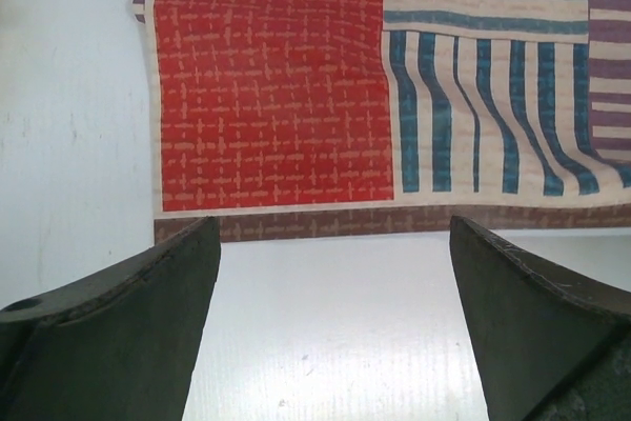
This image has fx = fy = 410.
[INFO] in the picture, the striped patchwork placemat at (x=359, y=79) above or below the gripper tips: above
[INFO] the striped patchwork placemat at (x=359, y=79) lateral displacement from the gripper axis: right 1.6 centimetres
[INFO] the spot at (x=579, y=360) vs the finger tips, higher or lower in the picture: lower
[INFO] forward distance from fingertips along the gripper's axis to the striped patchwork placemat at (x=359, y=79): 15.0 centimetres
